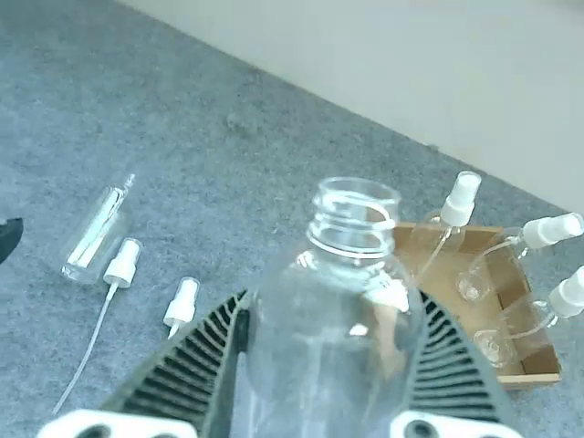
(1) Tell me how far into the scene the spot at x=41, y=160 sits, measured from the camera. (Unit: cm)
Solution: 42.8cm, roughly.
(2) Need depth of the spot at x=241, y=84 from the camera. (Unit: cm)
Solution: I'd say 54.5cm.
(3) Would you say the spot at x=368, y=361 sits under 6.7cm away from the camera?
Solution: nope
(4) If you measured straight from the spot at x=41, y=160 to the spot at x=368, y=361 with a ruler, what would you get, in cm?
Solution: ~44.6cm
